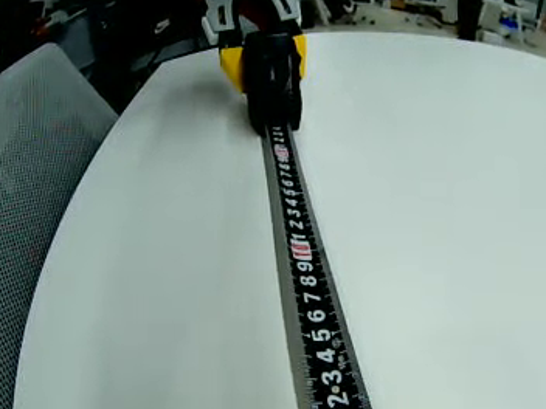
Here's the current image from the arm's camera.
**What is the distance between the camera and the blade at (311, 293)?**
6.2 inches

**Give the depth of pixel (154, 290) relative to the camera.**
7.0 inches

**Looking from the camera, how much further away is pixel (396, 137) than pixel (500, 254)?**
3.7 inches

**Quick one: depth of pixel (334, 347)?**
5.2 inches

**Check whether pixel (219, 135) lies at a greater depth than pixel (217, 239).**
yes

